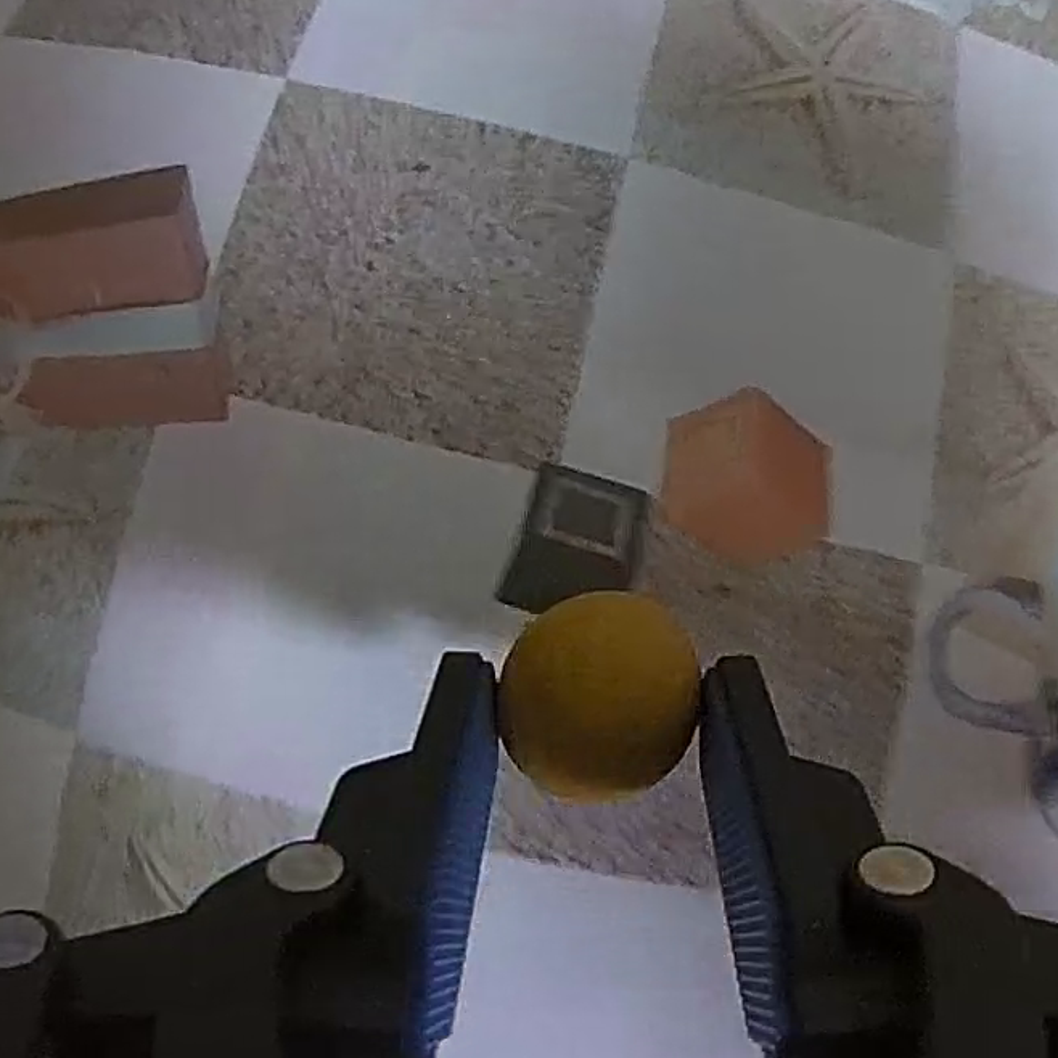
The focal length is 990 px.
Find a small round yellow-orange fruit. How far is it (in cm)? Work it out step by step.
Location: (598, 706)
Edge pixels: (598, 592), (598, 799)
Size in the image = 799 - 592 = 207 px
True size ≈ 2.6 cm
Depth = focal length * true size / size in the image = 990 * 2.6 / 207 = 12.4 cm
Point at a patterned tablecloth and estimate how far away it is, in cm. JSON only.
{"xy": [407, 253], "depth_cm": 16.9}
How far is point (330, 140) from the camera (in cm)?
17.2
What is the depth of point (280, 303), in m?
0.163
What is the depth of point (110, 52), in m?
0.172
